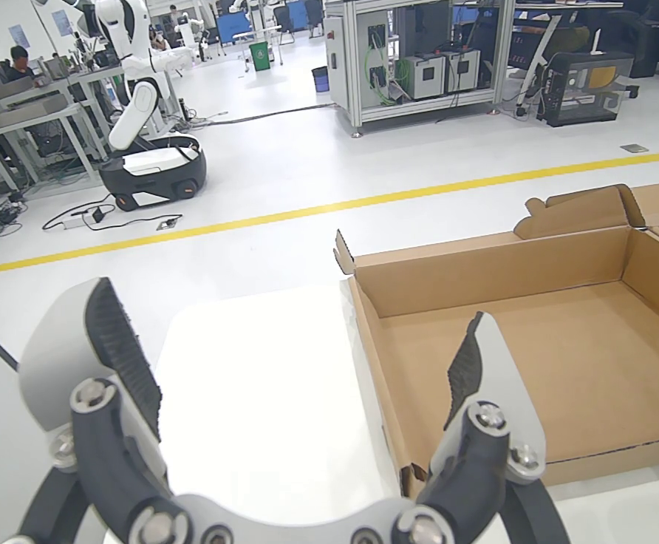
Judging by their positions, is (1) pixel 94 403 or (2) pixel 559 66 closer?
(1) pixel 94 403

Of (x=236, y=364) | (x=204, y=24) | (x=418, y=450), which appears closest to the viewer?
(x=418, y=450)

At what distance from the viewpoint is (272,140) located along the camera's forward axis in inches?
124.08

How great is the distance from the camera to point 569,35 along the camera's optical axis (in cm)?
270.5

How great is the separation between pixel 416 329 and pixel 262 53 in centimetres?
648.7

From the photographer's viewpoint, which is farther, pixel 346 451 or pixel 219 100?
pixel 219 100

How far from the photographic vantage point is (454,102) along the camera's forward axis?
117.78 inches

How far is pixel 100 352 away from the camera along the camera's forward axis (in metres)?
0.080

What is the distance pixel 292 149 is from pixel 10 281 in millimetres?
2159

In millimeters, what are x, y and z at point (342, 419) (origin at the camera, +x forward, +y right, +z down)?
(327, 13, 139)

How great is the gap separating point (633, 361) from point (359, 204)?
183.5 cm

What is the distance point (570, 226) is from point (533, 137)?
8.060 ft

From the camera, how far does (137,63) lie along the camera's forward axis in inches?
76.74

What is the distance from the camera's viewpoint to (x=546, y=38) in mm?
2643

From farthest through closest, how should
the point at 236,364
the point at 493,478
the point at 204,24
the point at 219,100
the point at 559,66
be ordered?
the point at 204,24 > the point at 219,100 > the point at 559,66 > the point at 236,364 > the point at 493,478

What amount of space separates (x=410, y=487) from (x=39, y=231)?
3.069 meters

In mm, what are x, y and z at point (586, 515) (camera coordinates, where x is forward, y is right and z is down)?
(243, 183, 171)

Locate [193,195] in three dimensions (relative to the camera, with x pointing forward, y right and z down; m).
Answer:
(2.467, -0.963, -0.548)

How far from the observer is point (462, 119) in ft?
9.806

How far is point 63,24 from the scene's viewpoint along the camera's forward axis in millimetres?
4049

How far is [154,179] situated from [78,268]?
0.777 meters

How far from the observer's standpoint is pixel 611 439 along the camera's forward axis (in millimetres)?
280

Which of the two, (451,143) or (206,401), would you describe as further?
(451,143)
